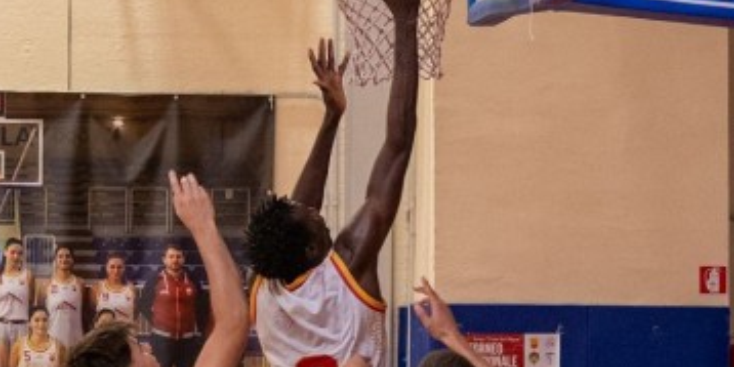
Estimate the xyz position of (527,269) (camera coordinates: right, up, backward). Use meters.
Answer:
(0.94, -0.50, -11.50)

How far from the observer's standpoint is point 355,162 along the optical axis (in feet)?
41.0

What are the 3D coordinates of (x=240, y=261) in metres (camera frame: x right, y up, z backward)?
(-0.81, -0.50, -12.59)

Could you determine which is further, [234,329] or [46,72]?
[46,72]

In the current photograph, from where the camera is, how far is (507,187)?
455 inches

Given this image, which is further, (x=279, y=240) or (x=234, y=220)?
(x=234, y=220)

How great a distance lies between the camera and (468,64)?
11570mm

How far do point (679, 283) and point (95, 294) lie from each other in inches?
145

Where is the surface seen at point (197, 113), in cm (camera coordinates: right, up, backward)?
(-110, 45, -1269)

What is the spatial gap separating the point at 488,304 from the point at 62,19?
3.46 m

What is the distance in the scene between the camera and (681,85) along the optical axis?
38.3ft

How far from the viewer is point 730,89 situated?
1281 centimetres

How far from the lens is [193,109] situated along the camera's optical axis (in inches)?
500

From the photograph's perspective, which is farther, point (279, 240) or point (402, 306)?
point (402, 306)

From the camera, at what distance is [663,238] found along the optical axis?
11.6 meters

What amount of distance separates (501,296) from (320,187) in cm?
495

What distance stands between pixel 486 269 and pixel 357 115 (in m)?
1.53

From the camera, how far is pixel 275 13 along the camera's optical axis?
1288 cm

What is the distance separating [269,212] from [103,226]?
258 inches

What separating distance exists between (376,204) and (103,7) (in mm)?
6661

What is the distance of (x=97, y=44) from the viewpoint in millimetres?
12731
